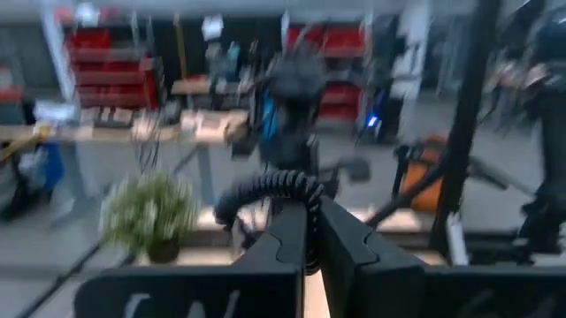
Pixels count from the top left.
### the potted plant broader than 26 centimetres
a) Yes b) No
b) No

